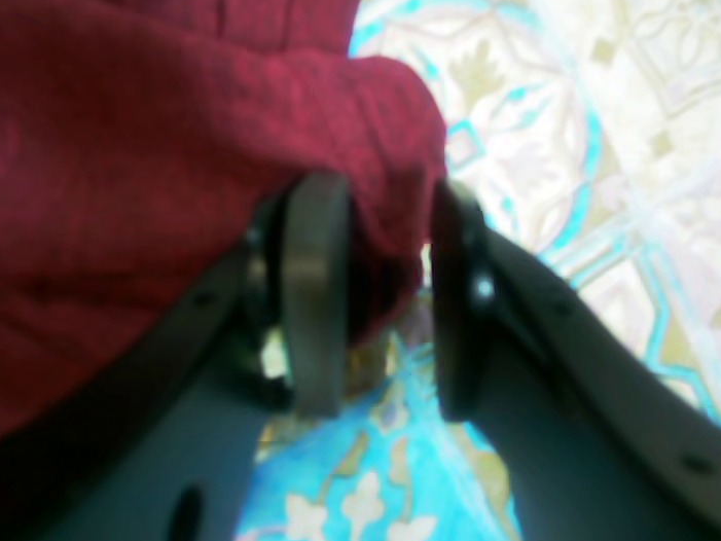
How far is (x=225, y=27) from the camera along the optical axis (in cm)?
13.8

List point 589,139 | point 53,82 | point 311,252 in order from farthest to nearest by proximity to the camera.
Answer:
point 589,139
point 53,82
point 311,252

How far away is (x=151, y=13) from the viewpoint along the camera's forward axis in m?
0.135

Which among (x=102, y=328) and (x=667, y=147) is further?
(x=667, y=147)

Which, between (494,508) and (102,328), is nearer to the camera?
(102,328)

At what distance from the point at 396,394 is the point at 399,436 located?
1.2cm

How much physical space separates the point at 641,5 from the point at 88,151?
0.160 m

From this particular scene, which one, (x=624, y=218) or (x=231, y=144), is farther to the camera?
(x=624, y=218)

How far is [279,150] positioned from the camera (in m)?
0.138

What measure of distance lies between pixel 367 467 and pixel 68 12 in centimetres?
13.9

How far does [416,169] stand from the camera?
0.143m

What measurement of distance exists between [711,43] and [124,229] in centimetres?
17.7

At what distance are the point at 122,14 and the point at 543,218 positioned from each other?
0.403ft

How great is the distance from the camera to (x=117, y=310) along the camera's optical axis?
14.2cm

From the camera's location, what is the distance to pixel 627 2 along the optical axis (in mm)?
163

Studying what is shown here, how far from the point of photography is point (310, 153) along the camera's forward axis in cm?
14.0

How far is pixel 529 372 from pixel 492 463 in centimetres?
10.4

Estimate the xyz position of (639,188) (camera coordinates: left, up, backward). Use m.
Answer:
(-0.085, 0.025, -0.167)

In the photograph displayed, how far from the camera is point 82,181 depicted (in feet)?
0.446

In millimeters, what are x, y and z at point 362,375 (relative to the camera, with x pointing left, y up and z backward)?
(-1, -30, -161)

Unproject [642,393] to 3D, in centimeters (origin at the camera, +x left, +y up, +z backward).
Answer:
(-3.3, -1.4, -6.4)

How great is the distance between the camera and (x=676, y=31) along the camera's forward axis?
165 mm

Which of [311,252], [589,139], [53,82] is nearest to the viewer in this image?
[311,252]
